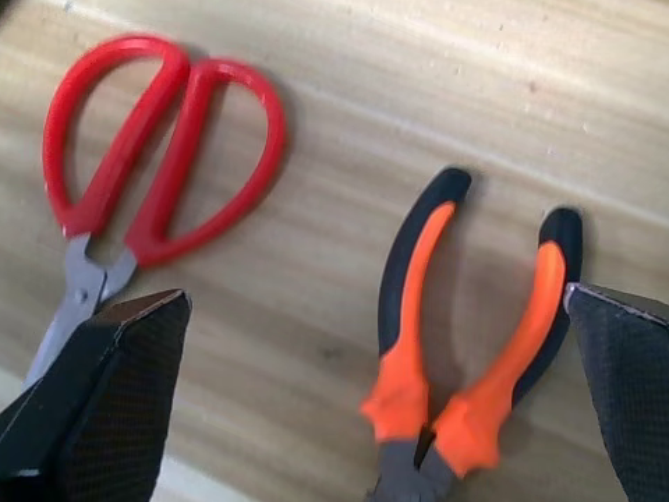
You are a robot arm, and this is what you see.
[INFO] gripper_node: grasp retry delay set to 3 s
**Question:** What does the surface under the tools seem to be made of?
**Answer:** Light-coloured wood

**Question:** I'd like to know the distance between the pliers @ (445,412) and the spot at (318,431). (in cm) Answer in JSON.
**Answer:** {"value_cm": 4.4}

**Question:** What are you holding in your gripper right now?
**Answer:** Nothing, the gripper is open

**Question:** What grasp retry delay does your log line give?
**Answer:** The grasp retry delay is set to 3 s.

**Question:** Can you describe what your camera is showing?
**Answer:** A pair of red-handled scissors and a pair of pliers with orange and black handles lie on a light wooden surface, with dark gripper fingers at the lower left and right edges.

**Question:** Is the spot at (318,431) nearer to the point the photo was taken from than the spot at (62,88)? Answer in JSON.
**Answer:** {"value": true}

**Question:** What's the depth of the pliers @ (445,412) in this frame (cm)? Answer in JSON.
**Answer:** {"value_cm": 16.2}

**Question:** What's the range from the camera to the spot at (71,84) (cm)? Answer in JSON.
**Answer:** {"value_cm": 20.9}

